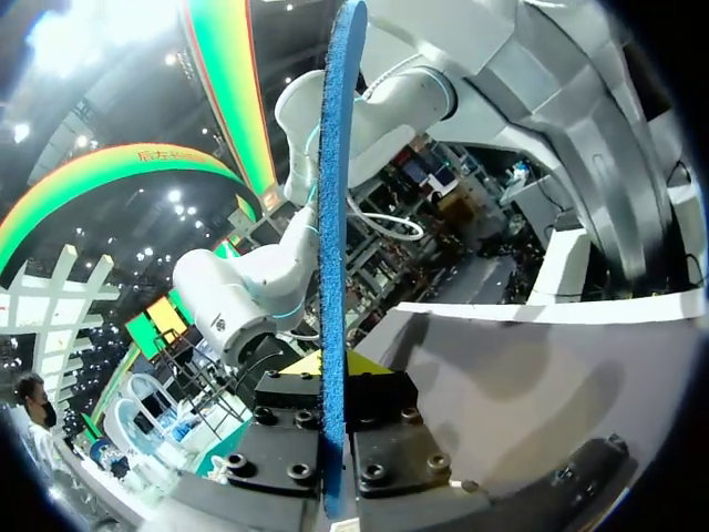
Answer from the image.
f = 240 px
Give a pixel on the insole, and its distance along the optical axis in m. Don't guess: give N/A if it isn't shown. (331, 221), 0.07 meters
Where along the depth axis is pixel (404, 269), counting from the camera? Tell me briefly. Close to 2.61 meters.
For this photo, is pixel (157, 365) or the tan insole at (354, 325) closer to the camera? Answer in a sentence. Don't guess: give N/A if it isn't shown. N/A
